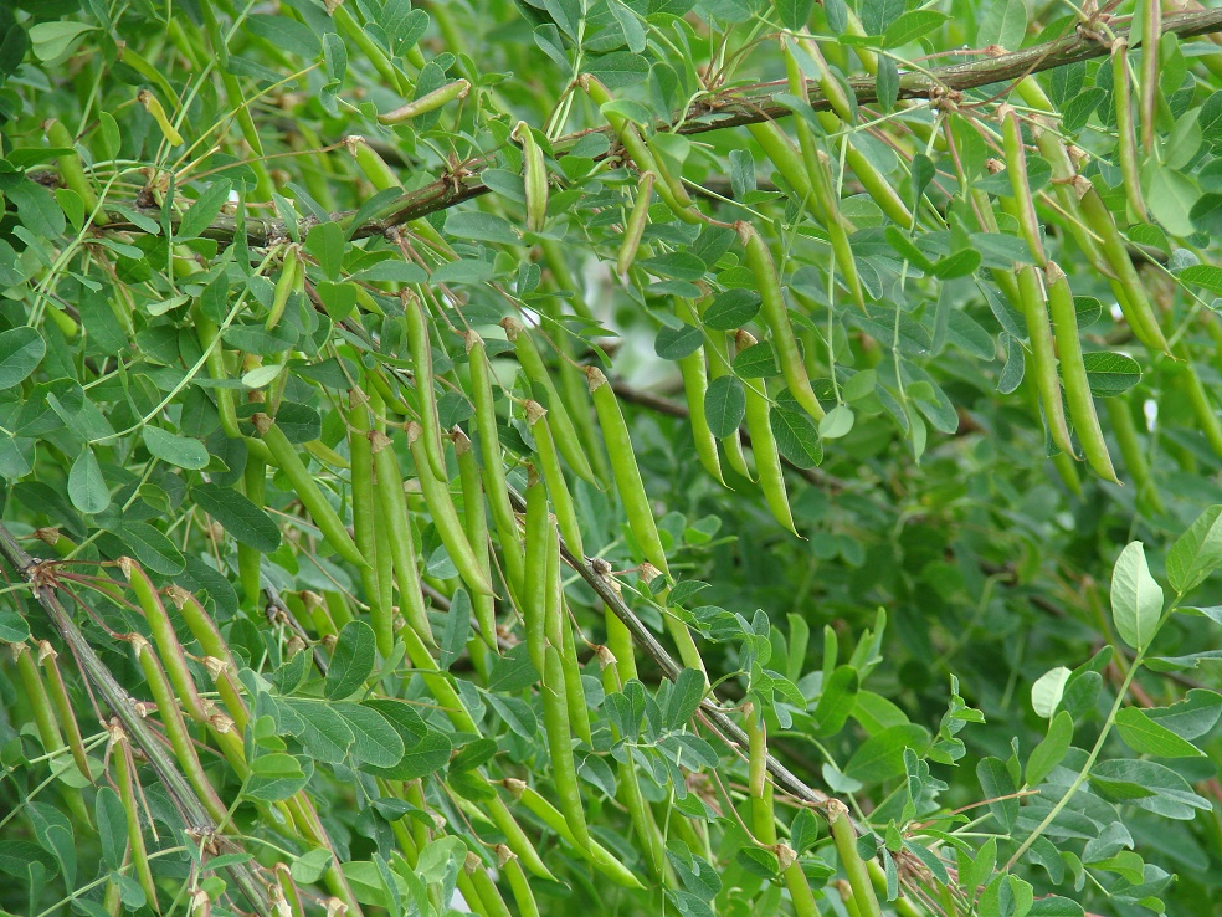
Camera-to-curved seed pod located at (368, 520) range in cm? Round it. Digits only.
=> 31
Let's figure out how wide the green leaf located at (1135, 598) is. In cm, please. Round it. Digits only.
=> 1
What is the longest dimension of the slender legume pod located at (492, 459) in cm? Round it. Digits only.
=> 4
